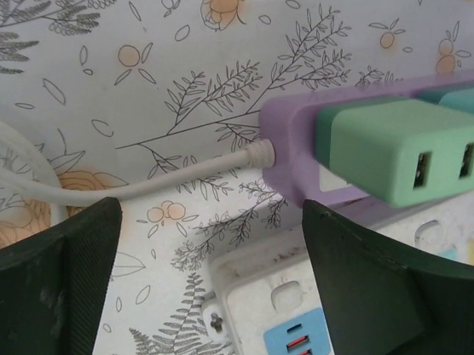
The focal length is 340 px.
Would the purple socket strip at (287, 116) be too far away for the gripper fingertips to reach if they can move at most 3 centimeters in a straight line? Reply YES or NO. YES
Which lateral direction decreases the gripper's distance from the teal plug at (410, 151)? right
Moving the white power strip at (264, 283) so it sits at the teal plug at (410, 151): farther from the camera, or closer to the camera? closer
